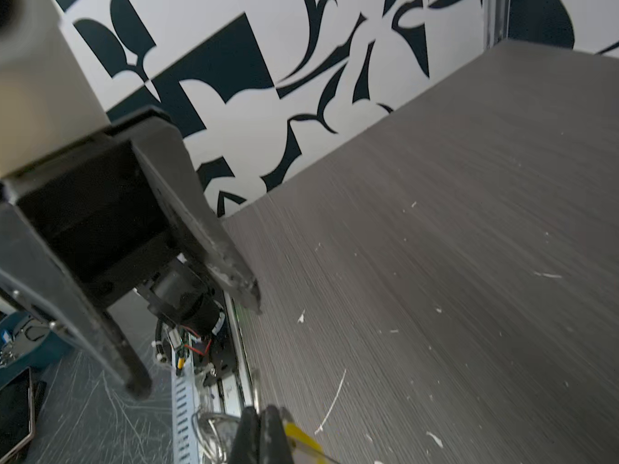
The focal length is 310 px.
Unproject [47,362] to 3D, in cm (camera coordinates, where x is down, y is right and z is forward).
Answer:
(26.2, -55.8, 56.2)

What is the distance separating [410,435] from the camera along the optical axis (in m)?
0.325

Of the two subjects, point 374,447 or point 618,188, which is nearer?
point 374,447

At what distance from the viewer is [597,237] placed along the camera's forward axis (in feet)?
1.318

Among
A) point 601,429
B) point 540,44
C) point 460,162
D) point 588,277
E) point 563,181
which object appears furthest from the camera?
point 540,44

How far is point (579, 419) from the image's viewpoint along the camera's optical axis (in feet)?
0.995

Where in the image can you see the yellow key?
(308,462)

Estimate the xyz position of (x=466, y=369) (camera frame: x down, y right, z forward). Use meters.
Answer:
(0.138, 0.162, 0.351)

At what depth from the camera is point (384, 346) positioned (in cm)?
39.2

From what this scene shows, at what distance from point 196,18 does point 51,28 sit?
1.774 ft

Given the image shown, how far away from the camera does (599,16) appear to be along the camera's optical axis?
60.3 cm

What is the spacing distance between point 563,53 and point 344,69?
0.373 m

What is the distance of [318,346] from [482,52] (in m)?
0.677

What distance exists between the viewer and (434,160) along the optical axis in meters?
0.571

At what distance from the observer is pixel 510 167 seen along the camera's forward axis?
50.7 centimetres

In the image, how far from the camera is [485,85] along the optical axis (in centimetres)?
65.4

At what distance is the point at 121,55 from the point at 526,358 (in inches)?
27.72

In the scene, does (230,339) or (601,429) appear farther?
(230,339)
